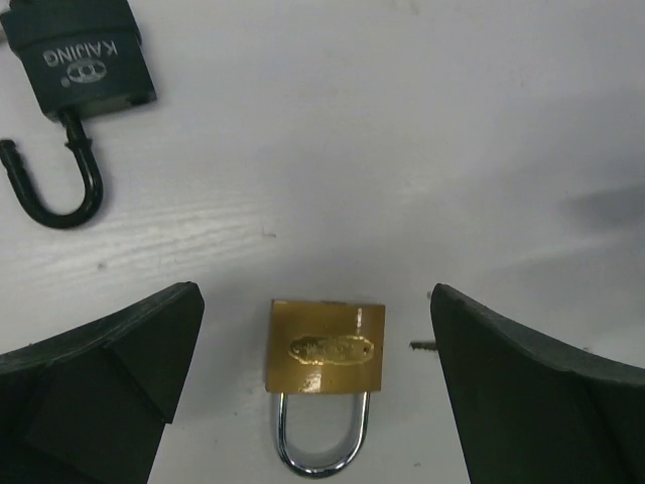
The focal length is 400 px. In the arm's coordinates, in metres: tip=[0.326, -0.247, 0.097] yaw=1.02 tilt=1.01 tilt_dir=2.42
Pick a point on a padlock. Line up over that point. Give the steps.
Padlock: at (326, 345)
Where the gripper would land: (281, 286)
Error right in the image: about 0.023 m
Error up in the image: about -0.032 m
Image right, in the arm's axes = (cos(yaw), sin(yaw)) = (cos(1.02), sin(1.02)) = (0.523, 0.852)
Image up, in the arm's axes = (-sin(yaw), cos(yaw)) = (-0.852, 0.523)
Move = error right * image right + error up * image up = 0.023 * (0.523, 0.852) + (-0.032) * (-0.852, 0.523) = (0.039, 0.003) m
New position = tip + move = (0.326, -0.247) + (0.039, 0.003) = (0.365, -0.244) m
Distance to move = sqrt(0.039^2 + 0.003^2) = 0.039 m
Lined up already (within 0.02 m)? 0.039 >= 0.02, so no
